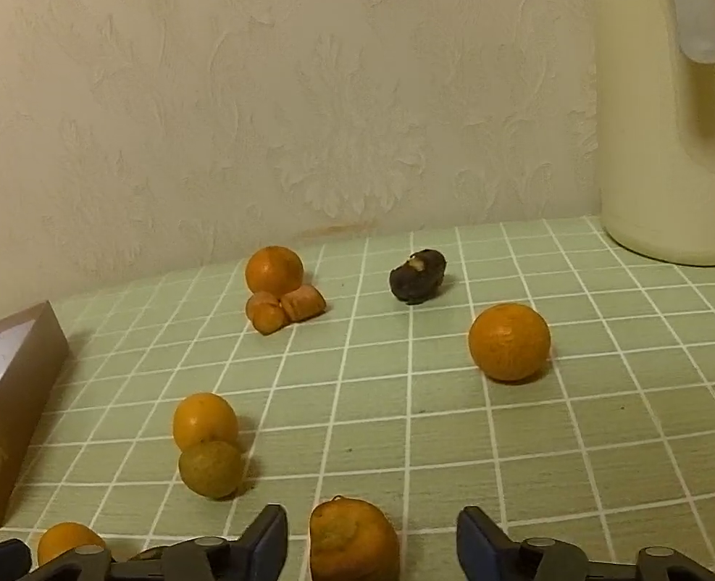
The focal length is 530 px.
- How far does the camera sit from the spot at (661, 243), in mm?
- The z-distance from the camera to the spot at (661, 243) is 340mm.
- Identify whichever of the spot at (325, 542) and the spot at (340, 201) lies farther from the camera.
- Comparing the spot at (325, 542) with the spot at (340, 201), the object at greater depth is the spot at (340, 201).
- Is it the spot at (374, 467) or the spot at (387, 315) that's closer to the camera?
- The spot at (374, 467) and the spot at (387, 315) differ in depth, and the closer of them is the spot at (374, 467).
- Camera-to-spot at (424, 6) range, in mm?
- From where the picture was taken, the spot at (424, 6) is about 406mm away.
